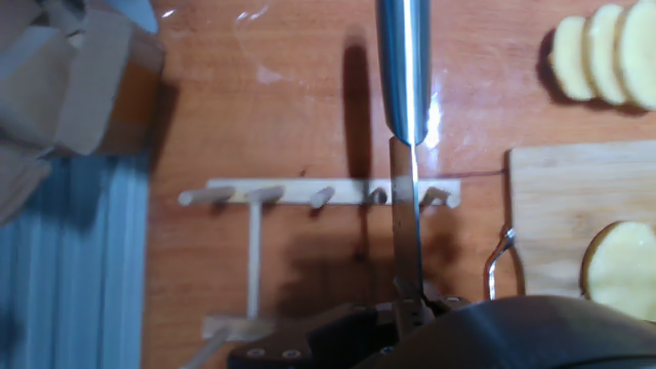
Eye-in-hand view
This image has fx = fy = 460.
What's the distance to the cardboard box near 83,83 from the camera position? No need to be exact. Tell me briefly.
Maybe 11 in.

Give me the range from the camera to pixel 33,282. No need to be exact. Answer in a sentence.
I'd say 17 in.

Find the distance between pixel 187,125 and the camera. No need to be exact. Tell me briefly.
Depth: 16 in.

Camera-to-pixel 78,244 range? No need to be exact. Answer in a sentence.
It's 17 in away.

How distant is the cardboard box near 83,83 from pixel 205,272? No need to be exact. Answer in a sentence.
It comes to 8 in.

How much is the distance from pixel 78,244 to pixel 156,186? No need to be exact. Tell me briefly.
Roughly 4 in.

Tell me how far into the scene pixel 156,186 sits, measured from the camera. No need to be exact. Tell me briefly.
Around 16 in.

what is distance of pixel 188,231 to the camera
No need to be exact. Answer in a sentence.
The depth is 16 in.

